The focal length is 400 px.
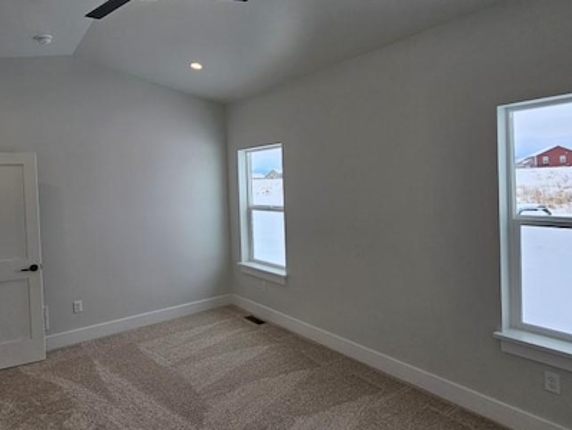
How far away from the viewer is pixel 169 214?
4.56 m

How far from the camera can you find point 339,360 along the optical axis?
3632 millimetres

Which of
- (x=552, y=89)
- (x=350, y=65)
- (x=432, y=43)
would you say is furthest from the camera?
(x=350, y=65)

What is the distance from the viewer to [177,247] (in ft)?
15.2

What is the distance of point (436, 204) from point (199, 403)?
2209mm

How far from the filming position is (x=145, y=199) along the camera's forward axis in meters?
4.35

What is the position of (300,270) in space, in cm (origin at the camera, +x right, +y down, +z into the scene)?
(12, 55, 416)

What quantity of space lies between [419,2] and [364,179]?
1.39 meters

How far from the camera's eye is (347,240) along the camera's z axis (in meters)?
3.62

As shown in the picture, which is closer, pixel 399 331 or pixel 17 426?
pixel 17 426

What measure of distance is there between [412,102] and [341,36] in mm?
721

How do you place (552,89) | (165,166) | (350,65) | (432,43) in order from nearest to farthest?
(552,89) < (432,43) < (350,65) < (165,166)

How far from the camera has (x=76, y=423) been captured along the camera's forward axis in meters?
2.64

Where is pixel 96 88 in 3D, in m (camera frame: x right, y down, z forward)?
(-2.01, -1.35, 3.92)

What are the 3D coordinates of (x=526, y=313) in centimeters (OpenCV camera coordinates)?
(146, 59, 269)

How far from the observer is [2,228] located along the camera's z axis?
333 centimetres

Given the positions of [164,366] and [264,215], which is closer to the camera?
[164,366]

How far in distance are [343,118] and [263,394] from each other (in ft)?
7.65

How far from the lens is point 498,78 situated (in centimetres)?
256

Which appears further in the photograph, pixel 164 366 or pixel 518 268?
pixel 164 366

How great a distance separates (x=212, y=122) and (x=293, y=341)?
2.72 metres

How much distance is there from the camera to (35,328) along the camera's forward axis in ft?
11.5

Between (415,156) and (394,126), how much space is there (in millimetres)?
295
